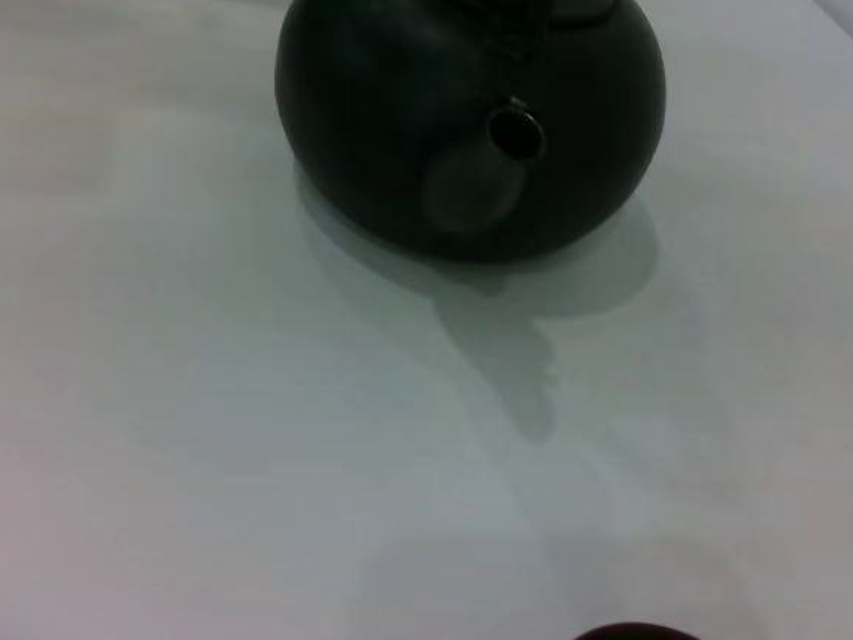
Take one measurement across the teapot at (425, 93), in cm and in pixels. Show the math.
Actual size: about 12.4 cm
Endpoints: (276, 93), (664, 93)
Apparent size = 664 - 276 = 388 px
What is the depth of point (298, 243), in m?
0.29
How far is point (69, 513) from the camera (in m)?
0.20
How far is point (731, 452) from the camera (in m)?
0.26
